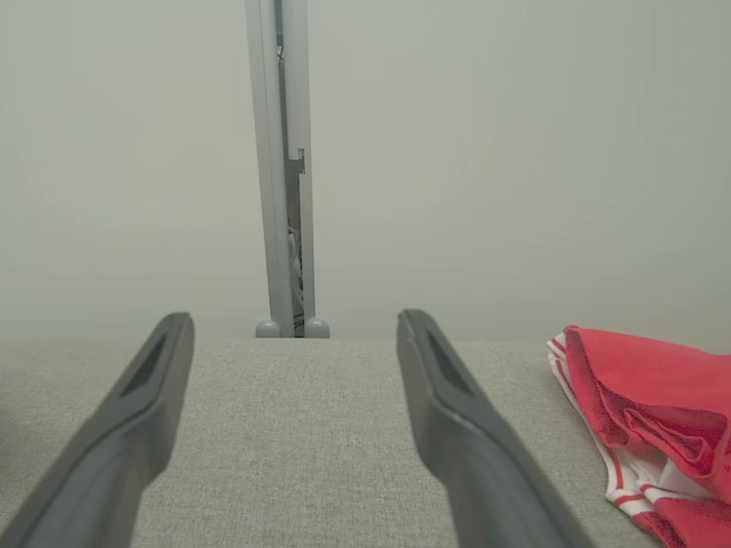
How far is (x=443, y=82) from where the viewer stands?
0.657m

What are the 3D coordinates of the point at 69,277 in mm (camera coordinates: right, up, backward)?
(-470, -5, -742)

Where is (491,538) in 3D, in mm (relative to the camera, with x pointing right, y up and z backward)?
(16, -34, -67)

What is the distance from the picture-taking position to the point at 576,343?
375 mm

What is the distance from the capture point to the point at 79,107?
2.146 ft

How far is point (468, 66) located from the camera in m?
0.650

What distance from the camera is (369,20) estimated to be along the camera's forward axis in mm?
632

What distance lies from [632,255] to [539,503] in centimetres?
74.4

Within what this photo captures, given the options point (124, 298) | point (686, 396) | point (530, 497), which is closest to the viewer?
point (530, 497)

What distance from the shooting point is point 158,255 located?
732 millimetres

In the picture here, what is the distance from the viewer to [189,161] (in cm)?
68.5

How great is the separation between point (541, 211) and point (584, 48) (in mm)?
200

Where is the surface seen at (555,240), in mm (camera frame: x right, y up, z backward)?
(252, 45, -728)

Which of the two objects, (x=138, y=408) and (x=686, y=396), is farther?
(x=686, y=396)

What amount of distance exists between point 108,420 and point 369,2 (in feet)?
2.155

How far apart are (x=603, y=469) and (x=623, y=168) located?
1.605 ft

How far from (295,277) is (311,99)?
262mm

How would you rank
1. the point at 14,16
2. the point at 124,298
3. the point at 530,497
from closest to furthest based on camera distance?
1. the point at 530,497
2. the point at 14,16
3. the point at 124,298

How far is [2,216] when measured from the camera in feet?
2.312

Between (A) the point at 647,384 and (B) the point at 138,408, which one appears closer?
(B) the point at 138,408

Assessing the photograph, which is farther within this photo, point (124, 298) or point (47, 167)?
point (124, 298)

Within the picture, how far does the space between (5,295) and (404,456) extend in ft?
2.493

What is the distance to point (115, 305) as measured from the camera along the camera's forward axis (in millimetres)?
760
